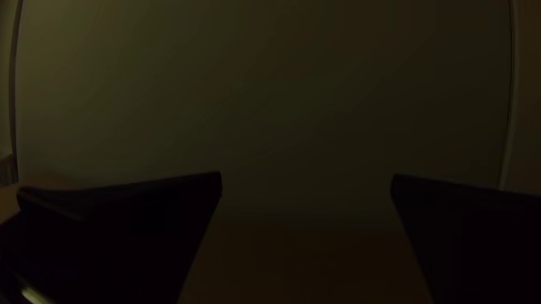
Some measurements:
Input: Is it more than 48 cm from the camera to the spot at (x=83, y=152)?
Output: yes
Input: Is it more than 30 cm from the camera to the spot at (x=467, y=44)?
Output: yes
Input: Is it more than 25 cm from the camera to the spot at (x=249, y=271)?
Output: yes
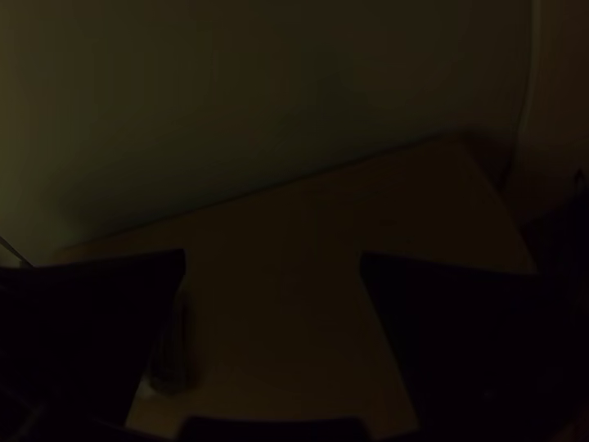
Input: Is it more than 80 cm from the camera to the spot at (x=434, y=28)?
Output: no
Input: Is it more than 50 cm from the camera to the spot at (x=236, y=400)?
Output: no
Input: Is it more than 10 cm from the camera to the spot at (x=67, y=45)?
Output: yes
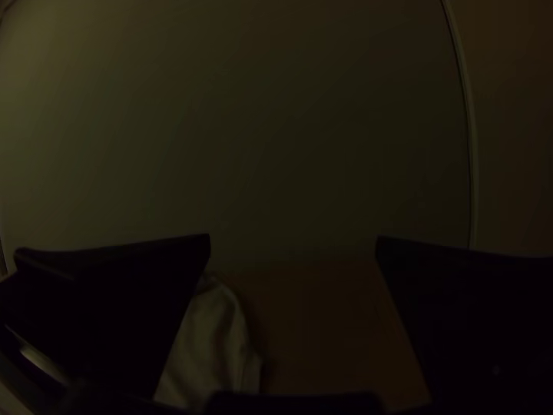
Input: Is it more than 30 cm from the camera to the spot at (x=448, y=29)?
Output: yes
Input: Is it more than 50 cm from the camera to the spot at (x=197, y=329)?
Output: no
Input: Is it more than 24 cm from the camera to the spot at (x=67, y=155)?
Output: yes
